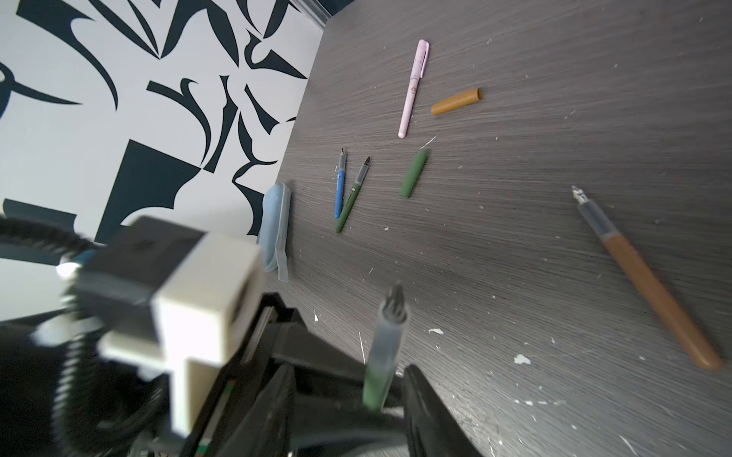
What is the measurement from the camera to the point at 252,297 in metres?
0.10

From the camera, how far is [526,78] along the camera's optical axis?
0.26 m

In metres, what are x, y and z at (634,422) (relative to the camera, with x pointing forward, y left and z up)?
(0.160, -0.178, -0.111)

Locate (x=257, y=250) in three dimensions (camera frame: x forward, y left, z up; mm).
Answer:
(93, 33, -7)

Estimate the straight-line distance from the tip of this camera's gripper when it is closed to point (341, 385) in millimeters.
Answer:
45

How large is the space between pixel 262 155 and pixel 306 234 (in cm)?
32.1

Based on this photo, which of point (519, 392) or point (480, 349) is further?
point (480, 349)

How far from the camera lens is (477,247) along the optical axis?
254 millimetres

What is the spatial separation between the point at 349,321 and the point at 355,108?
1.145 ft

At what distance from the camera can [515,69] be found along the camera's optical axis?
10.63 inches

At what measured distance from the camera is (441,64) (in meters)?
0.35

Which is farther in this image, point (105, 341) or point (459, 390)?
point (459, 390)

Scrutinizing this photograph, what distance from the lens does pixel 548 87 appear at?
0.24 metres

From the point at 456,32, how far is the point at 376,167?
193 millimetres

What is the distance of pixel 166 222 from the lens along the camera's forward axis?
0.09 m

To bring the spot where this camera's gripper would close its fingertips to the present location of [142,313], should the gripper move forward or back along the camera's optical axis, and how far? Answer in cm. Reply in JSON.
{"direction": "back", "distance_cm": 1.8}

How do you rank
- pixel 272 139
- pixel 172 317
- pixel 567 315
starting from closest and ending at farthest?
1. pixel 172 317
2. pixel 567 315
3. pixel 272 139

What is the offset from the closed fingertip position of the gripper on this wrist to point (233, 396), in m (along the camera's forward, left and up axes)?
(0.029, 0.055, -0.024)

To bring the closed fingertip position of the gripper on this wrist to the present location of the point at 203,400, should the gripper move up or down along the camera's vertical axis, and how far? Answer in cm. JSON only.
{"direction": "down", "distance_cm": 2.3}

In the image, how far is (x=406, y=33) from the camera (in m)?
0.42

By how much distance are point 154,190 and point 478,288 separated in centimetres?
65.1

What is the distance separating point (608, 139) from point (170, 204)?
72.4 centimetres

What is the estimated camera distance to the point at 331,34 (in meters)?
0.63

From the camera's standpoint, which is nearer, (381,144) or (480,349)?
(480,349)

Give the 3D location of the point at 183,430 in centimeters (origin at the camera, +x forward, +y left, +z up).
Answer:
(11.4, 7.3, -8.3)

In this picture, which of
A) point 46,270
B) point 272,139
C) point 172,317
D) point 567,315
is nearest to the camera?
point 172,317

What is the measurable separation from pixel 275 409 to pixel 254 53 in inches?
29.62
